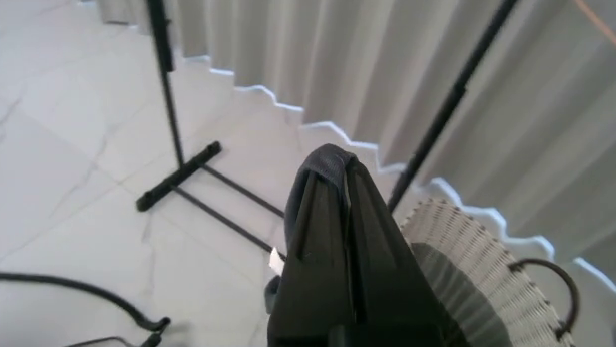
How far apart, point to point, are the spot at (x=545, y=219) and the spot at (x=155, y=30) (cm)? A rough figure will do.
Around 144 centimetres, point to point.
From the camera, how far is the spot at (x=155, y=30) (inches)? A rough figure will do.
Depth: 32 inches.
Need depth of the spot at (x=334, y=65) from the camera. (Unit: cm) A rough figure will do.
That's 134 centimetres.
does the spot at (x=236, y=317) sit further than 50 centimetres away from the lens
yes
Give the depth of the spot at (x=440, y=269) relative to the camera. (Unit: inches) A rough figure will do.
Looks like 33 inches.
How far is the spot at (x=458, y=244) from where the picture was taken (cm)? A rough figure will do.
I'd say 78 centimetres.
